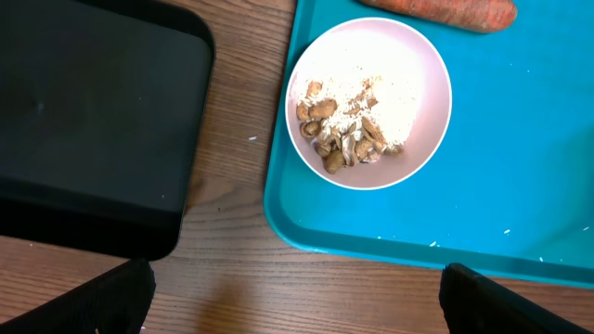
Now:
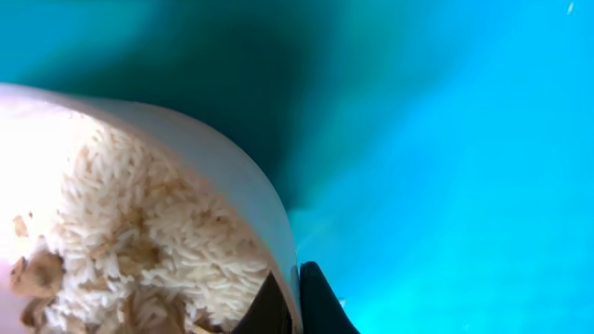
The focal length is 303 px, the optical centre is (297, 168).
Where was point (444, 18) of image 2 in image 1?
[476, 55]
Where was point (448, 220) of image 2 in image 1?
[462, 138]
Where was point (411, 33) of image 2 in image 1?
[465, 57]
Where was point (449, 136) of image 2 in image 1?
[469, 99]
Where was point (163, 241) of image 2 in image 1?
[377, 95]
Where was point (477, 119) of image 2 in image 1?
[480, 95]
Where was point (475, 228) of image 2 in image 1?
[471, 146]
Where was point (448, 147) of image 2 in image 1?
[468, 104]
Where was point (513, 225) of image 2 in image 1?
[486, 149]
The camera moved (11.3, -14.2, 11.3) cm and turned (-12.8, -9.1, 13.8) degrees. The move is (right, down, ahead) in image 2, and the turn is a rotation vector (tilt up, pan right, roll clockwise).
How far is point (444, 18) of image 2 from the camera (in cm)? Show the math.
In image 1: (476, 55)
Lens distortion: small
Corrected for the turn = (476, 55) rotated by (12.8, 9.1, -13.8) degrees = (530, -111)
Disparity in y = -111 − 18 = -129 px
Pixels from centre = -111 − 168 = -279 px
Depth = (focal length × move down − pixels from centre × move ahead) ÷ disparity = (303 × (-14.2) − (-279) × 11.3) ÷ (-129) = (-4302.6 − (-3152.7)) ÷ (-129) = -1149.9 ÷ (-129) = 8.9 cm
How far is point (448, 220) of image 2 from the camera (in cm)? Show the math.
In image 1: (462, 138)
Lens distortion: small
Corrected for the turn = (462, 138) rotated by (12.8, 9.1, -13.8) degrees = (522, 7)
Disparity in y = 7 − 220 = -213 px
Pixels from centre = 7 − 168 = -161 px
Depth = (focal length × move down − pixels from centre × move ahead) ÷ disparity = (303 × (-14.2) − (-161) × 11.3) ÷ (-213) = (-4302.6 − (-1819.3)) ÷ (-213) = -2483.3 ÷ (-213) = 11.7 cm
